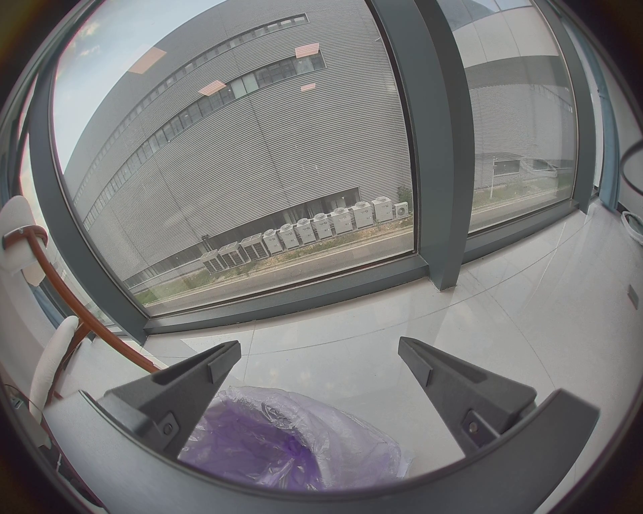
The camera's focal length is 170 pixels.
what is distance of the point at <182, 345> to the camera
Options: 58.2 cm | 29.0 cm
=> 58.2 cm
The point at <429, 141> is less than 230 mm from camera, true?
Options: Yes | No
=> No
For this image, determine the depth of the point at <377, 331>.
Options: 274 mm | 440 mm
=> 440 mm
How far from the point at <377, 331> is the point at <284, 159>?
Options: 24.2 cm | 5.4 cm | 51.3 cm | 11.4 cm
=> 51.3 cm
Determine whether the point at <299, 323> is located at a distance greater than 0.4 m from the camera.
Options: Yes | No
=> Yes
